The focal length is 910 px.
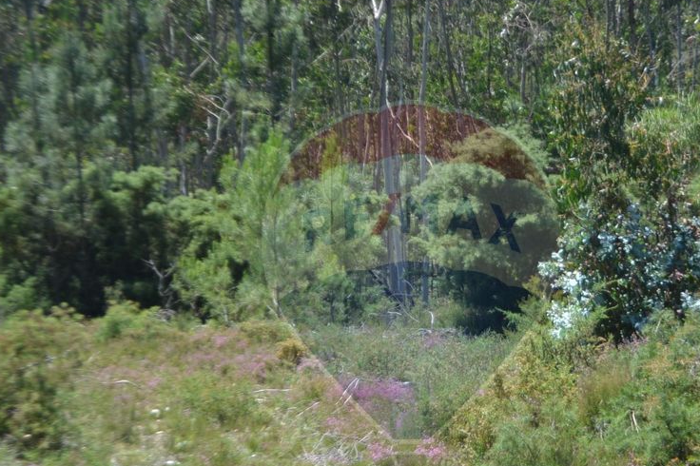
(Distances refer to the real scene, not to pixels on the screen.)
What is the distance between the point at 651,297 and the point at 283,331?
4.63 m

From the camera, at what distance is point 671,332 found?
9.55 meters

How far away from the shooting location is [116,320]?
1223 cm

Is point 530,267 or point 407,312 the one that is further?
point 530,267

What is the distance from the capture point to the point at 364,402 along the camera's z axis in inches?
343

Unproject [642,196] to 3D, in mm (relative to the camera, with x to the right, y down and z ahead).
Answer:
(3821, -482, 11713)

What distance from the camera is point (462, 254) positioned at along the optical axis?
30.4ft

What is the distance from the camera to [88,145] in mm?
16926

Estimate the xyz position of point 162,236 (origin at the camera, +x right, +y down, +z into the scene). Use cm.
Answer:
(-341, 7, 1688)

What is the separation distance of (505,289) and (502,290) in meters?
0.10

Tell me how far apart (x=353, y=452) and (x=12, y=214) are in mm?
10547

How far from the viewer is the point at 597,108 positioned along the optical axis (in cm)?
1215

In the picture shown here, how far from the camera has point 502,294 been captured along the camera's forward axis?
10095mm

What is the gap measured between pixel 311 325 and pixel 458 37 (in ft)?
64.3

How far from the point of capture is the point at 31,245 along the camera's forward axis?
1667cm

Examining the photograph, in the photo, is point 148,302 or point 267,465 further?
point 148,302

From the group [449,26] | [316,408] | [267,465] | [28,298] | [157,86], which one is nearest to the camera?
[267,465]

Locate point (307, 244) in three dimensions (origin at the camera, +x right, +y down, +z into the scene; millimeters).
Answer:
(-461, 135, 10073)

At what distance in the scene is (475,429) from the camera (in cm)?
835

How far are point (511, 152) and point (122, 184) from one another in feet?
27.9

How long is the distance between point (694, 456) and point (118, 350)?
6675 mm

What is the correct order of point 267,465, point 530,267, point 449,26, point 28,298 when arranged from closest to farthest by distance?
point 267,465 < point 530,267 < point 28,298 < point 449,26
